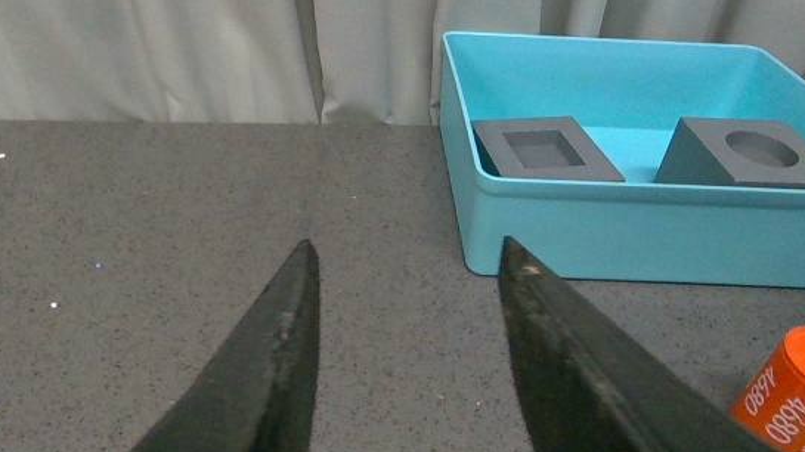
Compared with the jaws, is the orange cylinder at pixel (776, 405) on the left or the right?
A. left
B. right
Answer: B
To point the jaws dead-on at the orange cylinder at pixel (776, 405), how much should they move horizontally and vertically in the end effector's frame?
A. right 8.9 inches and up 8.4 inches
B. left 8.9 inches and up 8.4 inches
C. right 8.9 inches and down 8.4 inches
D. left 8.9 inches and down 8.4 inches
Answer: C
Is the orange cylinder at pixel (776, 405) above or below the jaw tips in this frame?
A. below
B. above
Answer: A
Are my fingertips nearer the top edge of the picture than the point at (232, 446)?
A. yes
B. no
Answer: A
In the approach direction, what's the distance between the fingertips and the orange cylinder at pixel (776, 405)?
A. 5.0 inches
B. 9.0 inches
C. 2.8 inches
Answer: A
